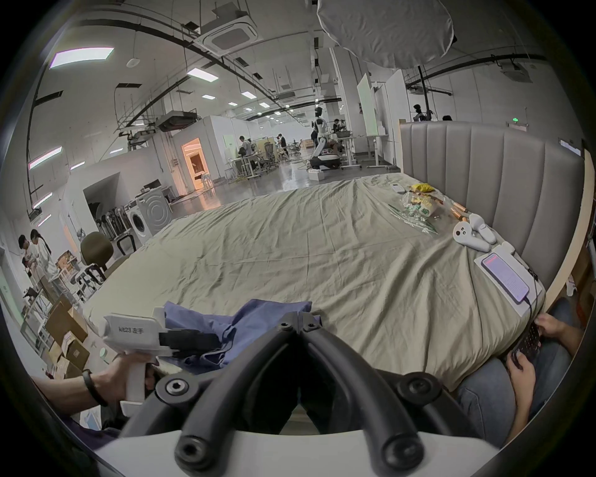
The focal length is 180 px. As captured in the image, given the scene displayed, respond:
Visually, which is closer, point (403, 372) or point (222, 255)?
point (403, 372)

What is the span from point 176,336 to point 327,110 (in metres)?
8.045

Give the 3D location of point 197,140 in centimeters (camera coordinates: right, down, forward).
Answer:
(-433.5, -419.4, 600.1)

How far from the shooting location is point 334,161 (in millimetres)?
3806

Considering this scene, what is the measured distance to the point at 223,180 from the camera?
6.646 meters

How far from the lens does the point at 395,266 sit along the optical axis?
1.268ft

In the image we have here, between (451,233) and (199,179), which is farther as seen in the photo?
(199,179)

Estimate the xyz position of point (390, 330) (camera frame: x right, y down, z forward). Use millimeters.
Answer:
(166, 165, 261)

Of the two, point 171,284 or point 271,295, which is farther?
point 171,284

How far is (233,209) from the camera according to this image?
109.2 centimetres

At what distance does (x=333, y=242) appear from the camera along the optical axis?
1.752ft

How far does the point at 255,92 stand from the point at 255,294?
334.33 inches

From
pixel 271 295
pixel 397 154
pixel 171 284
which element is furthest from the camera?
pixel 397 154

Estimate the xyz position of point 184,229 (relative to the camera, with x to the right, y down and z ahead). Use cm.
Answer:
(-75.3, -6.1, 100.7)

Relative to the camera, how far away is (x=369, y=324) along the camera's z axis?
0.286 meters

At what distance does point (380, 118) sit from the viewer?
303.2 centimetres

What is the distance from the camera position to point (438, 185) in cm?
65.5

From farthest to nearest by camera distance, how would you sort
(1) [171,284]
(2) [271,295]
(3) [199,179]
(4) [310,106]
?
(3) [199,179]
(4) [310,106]
(1) [171,284]
(2) [271,295]

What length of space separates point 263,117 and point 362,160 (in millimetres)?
4897

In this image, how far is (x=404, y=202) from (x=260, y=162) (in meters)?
6.161

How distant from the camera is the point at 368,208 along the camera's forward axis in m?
0.684

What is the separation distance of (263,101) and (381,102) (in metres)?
5.583

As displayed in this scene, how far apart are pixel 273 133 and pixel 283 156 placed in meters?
1.149
